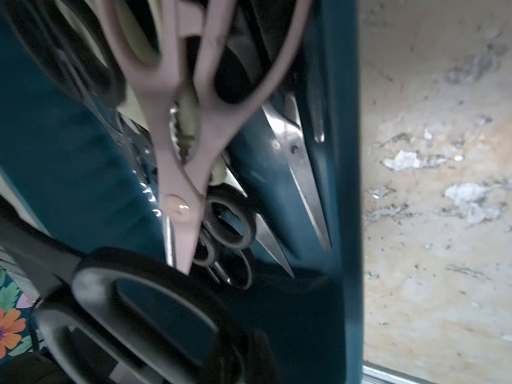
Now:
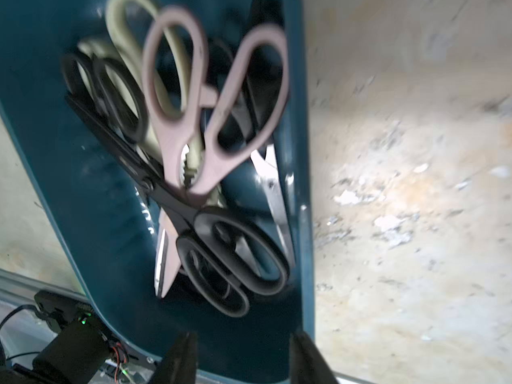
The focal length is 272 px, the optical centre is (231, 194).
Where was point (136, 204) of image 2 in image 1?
[135, 184]
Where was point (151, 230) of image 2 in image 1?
[156, 212]
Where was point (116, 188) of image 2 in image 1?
[109, 167]
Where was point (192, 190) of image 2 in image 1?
[191, 165]
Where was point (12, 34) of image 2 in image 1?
out of view
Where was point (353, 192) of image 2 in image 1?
[413, 152]
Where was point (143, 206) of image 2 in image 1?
[143, 186]
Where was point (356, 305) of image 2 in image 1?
[412, 297]
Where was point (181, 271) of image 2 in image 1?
[195, 261]
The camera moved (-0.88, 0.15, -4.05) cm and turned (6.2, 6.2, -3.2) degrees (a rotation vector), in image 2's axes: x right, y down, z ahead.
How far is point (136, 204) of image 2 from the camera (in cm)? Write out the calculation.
Match in image 1: (135, 184)
Lens distortion: small
Without the rotation = (135, 184) rotated by (-6.2, -6.2, 3.2) degrees = (100, 207)
Disparity in x = 100 - 136 = -36 px
Pixels from centre = 100 - 231 = -131 px
Depth = (focal length · move right - pixels from centre · move ahead) / disparity = (272 · (-0.88) - (-131) · (-4.05)) / (-36) = (-239.36 - 530.55) / (-36) = -769.91 / (-36) = 21.4 cm
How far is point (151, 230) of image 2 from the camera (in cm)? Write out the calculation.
Match in image 1: (156, 212)
Lens distortion: small
Without the rotation = (156, 212) rotated by (-6.2, -6.2, 3.2) degrees = (120, 238)
Disparity in x = 120 - 151 = -31 px
Pixels from centre = 120 - 231 = -111 px
Depth = (focal length · move right - pixels from centre · move ahead) / disparity = (272 · (-0.88) - (-111) · (-4.05)) / (-31) = (-239.36 - 449.55) / (-31) = -688.91 / (-31) = 22.2 cm
